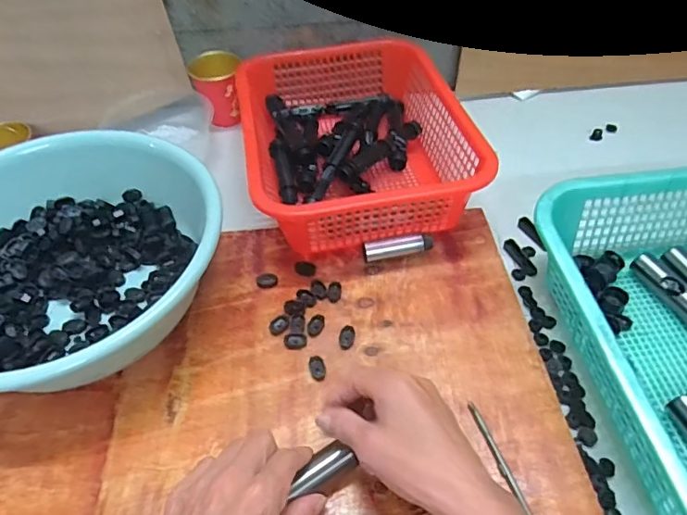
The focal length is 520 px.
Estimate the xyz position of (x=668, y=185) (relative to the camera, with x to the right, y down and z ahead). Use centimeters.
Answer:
(31.9, -7.1, 50.6)

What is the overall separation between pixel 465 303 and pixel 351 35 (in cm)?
42.1

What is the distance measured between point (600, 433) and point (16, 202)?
62.1 centimetres

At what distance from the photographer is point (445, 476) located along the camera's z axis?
32.5 centimetres

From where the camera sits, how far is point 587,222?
52.7cm

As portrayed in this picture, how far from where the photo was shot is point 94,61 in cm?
66.6

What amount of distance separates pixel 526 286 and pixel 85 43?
609mm

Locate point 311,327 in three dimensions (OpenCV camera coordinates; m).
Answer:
(-0.031, 0.068, 0.499)

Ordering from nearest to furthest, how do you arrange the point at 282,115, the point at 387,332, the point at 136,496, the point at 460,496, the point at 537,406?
1. the point at 460,496
2. the point at 136,496
3. the point at 537,406
4. the point at 387,332
5. the point at 282,115

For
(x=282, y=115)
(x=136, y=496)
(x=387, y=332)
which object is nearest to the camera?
(x=136, y=496)

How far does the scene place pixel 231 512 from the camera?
32.2 centimetres

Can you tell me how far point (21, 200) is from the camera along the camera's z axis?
55.6cm

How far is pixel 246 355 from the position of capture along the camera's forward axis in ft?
1.597

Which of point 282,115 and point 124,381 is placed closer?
point 124,381

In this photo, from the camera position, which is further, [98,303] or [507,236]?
[507,236]

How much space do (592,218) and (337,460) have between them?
348mm

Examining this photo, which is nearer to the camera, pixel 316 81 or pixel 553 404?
pixel 553 404

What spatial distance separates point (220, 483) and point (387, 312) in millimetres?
235

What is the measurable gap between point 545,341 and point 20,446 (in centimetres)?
48.1

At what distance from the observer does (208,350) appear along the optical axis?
0.490 meters

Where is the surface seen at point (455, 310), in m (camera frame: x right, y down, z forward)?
(0.112, 0.053, 0.514)

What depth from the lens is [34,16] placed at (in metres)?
0.613

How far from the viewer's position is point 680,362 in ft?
1.562
